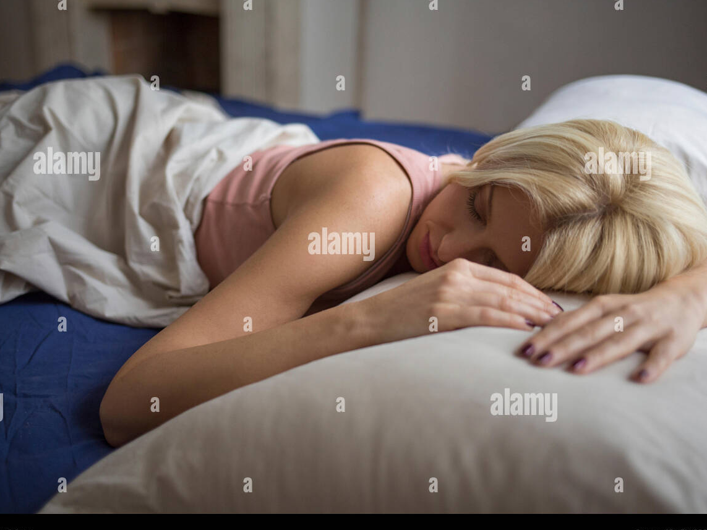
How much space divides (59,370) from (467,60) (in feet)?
9.17

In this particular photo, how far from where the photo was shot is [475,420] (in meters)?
0.46

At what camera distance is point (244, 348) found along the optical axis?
65 centimetres

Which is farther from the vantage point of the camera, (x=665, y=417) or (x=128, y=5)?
(x=128, y=5)

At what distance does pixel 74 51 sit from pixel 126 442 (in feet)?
11.0

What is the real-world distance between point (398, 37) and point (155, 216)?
266 cm

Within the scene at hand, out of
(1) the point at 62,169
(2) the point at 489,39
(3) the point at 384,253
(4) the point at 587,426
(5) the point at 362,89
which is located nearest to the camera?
(4) the point at 587,426

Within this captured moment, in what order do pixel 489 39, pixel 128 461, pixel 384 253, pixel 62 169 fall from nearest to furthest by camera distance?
1. pixel 128 461
2. pixel 384 253
3. pixel 62 169
4. pixel 489 39

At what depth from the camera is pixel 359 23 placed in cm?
350

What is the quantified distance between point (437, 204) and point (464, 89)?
251cm

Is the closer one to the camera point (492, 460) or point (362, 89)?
point (492, 460)

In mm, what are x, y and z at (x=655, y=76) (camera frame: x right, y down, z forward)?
(1252, -782, 2493)

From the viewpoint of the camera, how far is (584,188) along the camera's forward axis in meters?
0.70

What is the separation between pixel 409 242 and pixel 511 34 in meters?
2.43

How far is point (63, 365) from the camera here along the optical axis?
0.80m

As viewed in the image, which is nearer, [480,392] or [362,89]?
[480,392]

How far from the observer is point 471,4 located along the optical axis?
3.03m

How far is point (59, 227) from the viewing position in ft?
3.25

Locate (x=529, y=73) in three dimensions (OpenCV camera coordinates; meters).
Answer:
(0.85, -0.93, 2.90)

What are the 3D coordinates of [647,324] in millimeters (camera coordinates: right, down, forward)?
(274, 56, 557)

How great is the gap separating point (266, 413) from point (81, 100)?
90 cm

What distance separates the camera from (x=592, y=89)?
1.39 m

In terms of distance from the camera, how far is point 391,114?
3489mm
